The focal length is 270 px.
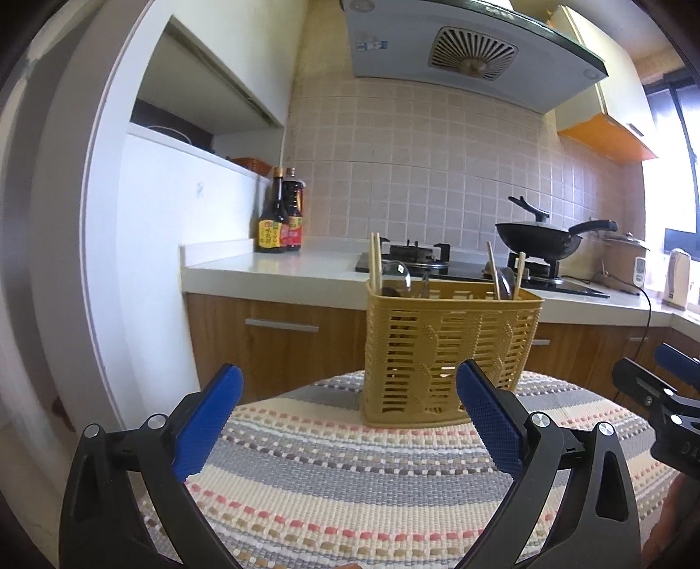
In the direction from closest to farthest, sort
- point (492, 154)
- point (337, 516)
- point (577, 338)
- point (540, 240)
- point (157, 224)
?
point (337, 516) → point (157, 224) → point (577, 338) → point (540, 240) → point (492, 154)

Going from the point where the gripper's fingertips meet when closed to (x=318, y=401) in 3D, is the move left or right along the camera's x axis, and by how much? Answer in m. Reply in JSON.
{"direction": "left", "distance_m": 0.037}

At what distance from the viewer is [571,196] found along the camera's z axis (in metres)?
0.889

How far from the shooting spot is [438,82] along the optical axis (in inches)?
32.89

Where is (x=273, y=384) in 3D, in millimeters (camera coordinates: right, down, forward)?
(-159, 194, 516)

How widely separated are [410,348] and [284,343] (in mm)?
314

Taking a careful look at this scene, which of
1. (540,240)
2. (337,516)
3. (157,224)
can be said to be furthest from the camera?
(540,240)

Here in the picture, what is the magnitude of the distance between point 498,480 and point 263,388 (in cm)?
47.4

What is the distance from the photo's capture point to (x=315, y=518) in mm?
148

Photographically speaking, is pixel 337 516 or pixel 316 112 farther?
pixel 316 112

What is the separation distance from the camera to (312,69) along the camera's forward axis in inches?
34.25

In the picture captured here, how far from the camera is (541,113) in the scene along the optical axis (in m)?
0.812

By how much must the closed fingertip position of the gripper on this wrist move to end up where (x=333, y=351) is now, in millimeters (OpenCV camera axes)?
(-31, 76, 351)

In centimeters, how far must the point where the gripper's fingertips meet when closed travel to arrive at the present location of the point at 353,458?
14.6

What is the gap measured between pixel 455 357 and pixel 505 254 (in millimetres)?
948

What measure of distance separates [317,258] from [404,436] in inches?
21.75

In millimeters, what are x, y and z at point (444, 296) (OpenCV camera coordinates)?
(107, 7, 293)

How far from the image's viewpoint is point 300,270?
19.80 inches

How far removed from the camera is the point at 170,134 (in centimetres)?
66.9

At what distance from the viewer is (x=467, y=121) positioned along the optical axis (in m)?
0.878

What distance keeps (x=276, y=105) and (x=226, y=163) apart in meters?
0.424

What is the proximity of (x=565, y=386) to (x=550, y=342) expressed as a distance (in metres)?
0.198

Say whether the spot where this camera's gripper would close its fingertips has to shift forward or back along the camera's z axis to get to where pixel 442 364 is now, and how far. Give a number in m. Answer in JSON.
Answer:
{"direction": "forward", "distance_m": 0.106}

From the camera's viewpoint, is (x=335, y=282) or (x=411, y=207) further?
(x=411, y=207)

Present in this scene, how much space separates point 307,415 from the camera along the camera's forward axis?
0.892ft

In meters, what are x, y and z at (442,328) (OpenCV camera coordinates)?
(0.081, 0.033, 0.226)

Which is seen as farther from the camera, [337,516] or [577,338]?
[577,338]
